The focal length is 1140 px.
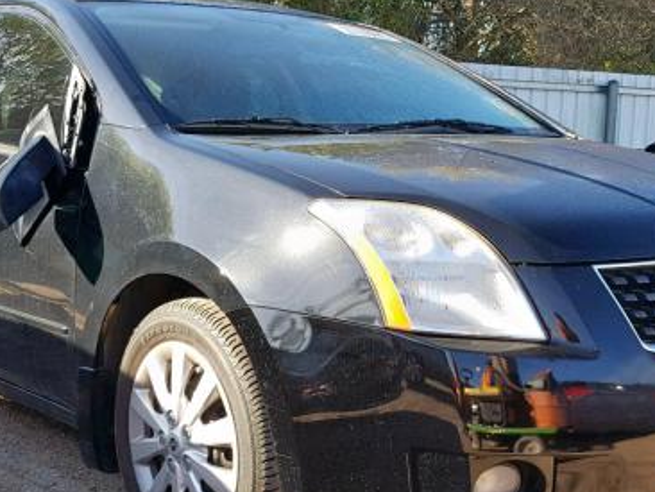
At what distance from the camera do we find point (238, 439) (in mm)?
2737

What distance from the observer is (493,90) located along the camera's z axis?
4.24 metres

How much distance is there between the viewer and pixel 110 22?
142 inches

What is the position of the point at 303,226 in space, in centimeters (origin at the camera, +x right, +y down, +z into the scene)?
(-6, -5, 263)

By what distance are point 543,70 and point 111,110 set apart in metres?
11.2

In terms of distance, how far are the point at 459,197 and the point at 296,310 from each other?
0.45 metres

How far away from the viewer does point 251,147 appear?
9.84 ft

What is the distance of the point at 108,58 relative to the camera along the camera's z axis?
3.40 meters

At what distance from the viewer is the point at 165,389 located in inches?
118

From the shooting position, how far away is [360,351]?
248 cm

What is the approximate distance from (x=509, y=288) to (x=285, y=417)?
0.60 m

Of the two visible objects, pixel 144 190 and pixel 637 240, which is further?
pixel 144 190

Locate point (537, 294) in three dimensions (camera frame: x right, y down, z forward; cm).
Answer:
(45, 10, 243)

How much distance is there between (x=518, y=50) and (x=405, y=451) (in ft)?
57.5

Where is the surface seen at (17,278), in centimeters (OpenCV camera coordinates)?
(-95, 10, 352)

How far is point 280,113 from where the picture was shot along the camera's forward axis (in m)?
3.41

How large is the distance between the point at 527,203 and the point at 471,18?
55.5 feet

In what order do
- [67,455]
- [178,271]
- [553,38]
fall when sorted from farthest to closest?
[553,38], [67,455], [178,271]

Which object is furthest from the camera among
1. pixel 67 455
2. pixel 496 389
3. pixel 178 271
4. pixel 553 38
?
pixel 553 38

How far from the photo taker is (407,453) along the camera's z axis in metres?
2.45

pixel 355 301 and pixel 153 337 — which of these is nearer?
pixel 355 301

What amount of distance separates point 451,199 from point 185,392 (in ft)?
2.89

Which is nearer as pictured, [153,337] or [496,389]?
[496,389]
